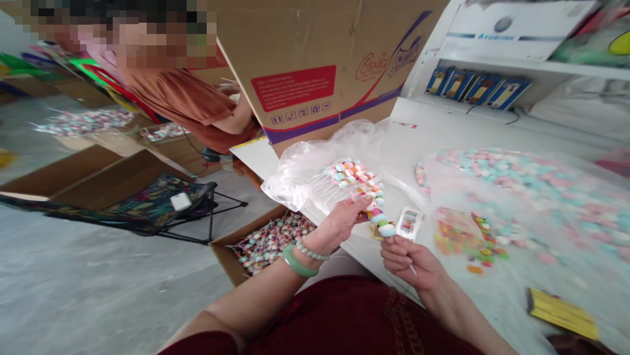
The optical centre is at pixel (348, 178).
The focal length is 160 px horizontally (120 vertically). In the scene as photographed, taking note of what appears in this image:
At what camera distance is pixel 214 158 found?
907mm

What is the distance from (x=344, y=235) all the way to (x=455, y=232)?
0.321 meters

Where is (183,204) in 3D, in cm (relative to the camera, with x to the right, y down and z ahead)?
(-86.7, 18.5, 83.2)

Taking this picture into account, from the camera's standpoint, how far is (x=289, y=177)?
460 millimetres

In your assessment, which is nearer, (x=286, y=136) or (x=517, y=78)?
(x=286, y=136)

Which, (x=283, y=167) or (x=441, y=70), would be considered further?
(x=441, y=70)

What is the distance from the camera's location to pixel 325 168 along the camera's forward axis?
55.1 centimetres

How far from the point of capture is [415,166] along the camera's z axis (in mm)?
597

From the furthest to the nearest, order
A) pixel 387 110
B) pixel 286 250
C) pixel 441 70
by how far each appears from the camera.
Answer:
pixel 441 70
pixel 387 110
pixel 286 250

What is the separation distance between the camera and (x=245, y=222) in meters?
1.102

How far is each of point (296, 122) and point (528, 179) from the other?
26.81 inches

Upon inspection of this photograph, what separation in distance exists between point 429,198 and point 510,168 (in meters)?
0.276

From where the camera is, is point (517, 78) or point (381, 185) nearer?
point (381, 185)

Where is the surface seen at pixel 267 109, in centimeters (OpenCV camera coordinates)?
(-19.1, -21.4, 37.3)

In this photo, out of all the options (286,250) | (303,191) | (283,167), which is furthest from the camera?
(283,167)

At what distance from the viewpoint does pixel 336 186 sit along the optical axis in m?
0.491

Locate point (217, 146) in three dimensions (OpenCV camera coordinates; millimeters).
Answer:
(-690, -220, 834)

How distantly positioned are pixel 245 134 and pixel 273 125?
520 millimetres

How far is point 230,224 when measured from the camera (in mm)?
1083

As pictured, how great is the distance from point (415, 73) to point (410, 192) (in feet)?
3.464

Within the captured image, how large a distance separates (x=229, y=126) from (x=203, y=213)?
591 mm

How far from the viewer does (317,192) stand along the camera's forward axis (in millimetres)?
497

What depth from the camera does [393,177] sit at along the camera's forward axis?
0.497 metres
